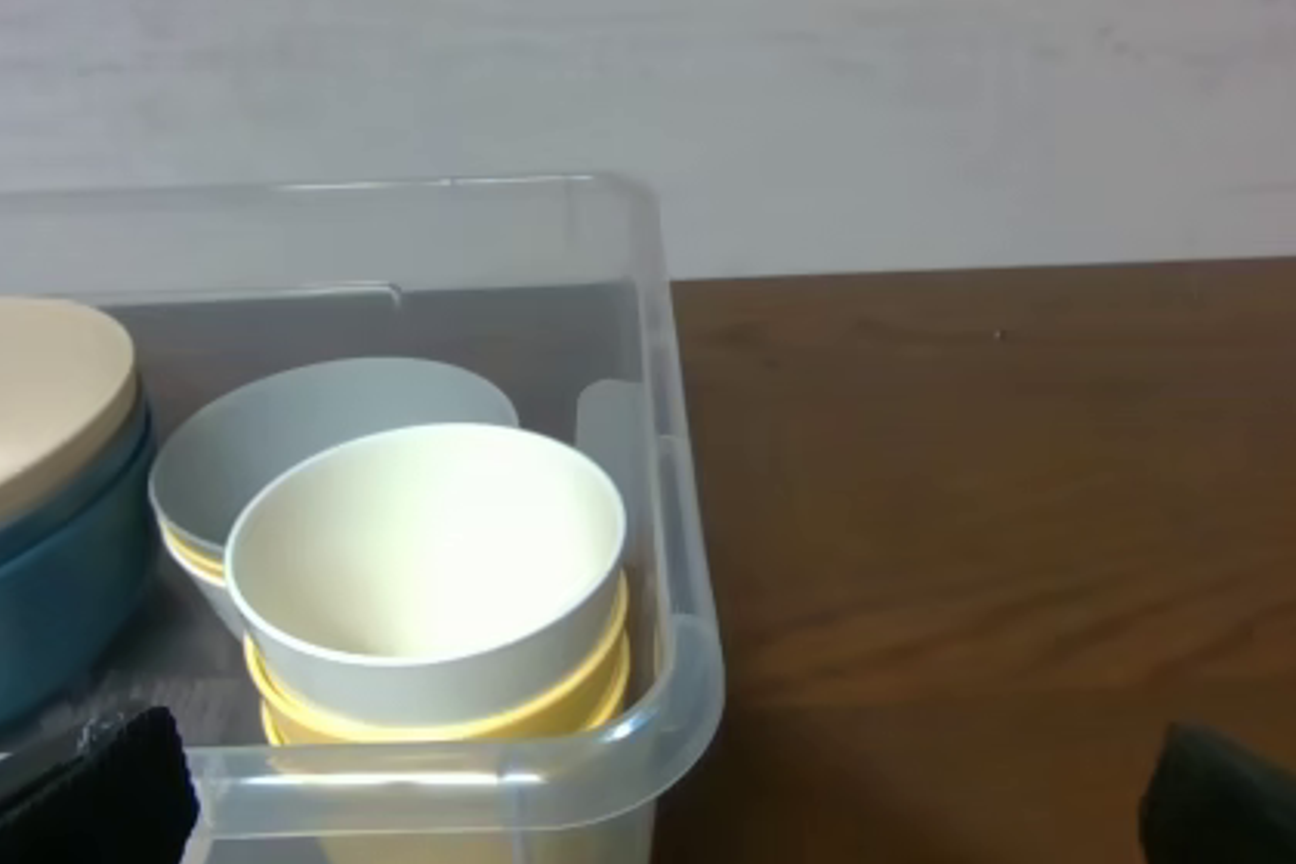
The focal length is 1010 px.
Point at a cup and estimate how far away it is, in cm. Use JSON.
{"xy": [424, 553], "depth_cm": 22.4}
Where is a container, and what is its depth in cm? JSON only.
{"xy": [486, 276], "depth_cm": 38.1}
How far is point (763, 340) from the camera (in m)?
0.556
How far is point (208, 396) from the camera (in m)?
0.395
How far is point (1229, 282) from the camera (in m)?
0.599
